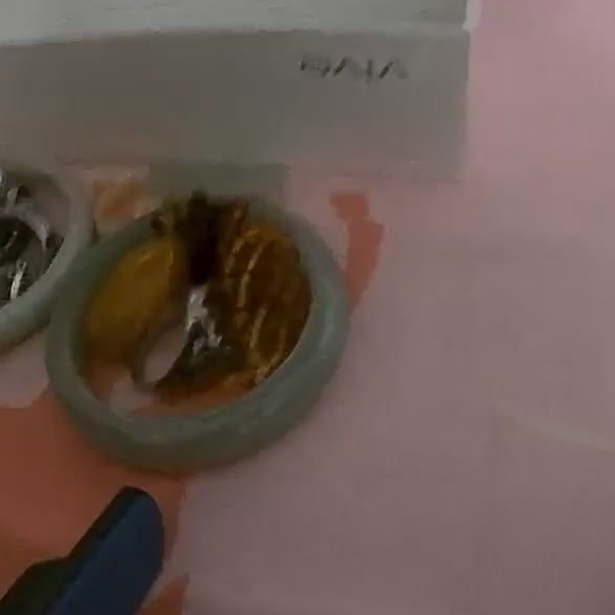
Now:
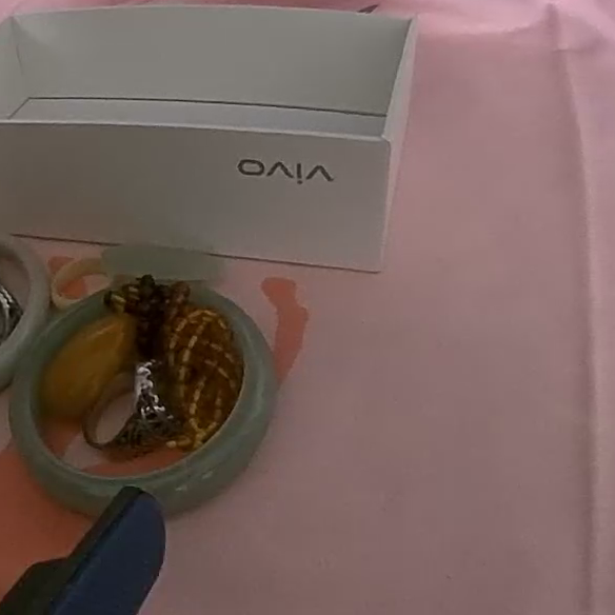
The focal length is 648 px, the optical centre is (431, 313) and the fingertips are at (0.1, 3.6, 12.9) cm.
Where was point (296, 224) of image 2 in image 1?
[367, 129]
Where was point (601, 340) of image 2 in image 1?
out of view
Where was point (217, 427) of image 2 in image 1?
[281, 359]
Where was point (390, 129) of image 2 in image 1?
[477, 16]
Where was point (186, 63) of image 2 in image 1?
out of view
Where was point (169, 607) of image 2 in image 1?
[228, 568]
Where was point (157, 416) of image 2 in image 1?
[212, 349]
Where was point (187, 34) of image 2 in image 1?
out of view
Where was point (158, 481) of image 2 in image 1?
[215, 423]
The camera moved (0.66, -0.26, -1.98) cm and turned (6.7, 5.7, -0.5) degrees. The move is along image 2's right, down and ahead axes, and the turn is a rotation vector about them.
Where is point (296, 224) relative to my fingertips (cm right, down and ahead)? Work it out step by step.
In image 1: (367, 129)
Lens distortion: too large to triangulate
Depth by eye: about 18.2 cm
Right of the camera = (x - centre x) * depth / focal length = (296 - 431) * 18.2 / 648 = -3.8 cm
Down from the camera = (y - centre y) * depth / focal length = (224 - 313) * 18.2 / 648 = -2.5 cm
From the fingertips = (right, down, depth) - fingertips = (-3.8, -2.5, 18.2) - (0.1, 3.6, 12.9) = (-3.9, -6.1, 5.3) cm
Between the fingers? no
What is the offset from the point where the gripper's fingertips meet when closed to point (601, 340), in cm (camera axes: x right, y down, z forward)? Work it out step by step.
In image 1: out of view, so can't triangulate
Depth by eye: about 18.3 cm
Right of the camera = (x - centre x) * depth / focal length = (601 - 431) * 18.3 / 648 = 4.8 cm
Down from the camera = (y - centre y) * depth / focal length = (340 - 313) * 18.3 / 648 = 0.8 cm
From the fingertips = (right, down, depth) - fingertips = (4.8, 0.8, 18.3) - (0.1, 3.6, 12.9) = (4.7, -2.8, 5.4) cm
Between the fingers? no
